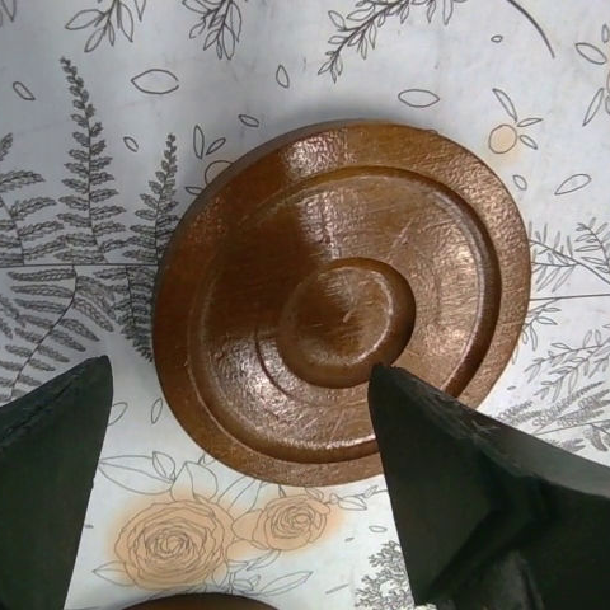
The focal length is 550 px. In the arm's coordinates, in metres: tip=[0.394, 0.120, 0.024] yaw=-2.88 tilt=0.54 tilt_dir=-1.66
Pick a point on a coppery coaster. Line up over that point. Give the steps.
Coppery coaster: pixel (346, 266)
Spot straight below the gripper: (239, 373)
Offset right in the picture ~ 0.030 m
Offset up in the picture ~ 0.029 m
Picture right, in the arm's axes = (cos(yaw), sin(yaw)) = (cos(-2.88), sin(-2.88)) = (-0.966, -0.259)
Picture up, in the arm's axes = (-sin(yaw), cos(yaw)) = (0.259, -0.966)
Move = offset right * picture right + offset up * picture up = 0.030 * (-0.966, -0.259) + 0.029 * (0.259, -0.966) = (-0.021, -0.036) m
Target = tip + move = (0.394, 0.120) + (-0.021, -0.036) = (0.373, 0.084) m
Distance to move = sqrt((-0.021)**2 + (-0.036)**2) = 0.042 m
Already lined up (within 0.02 m)? 0.042 >= 0.02, so no
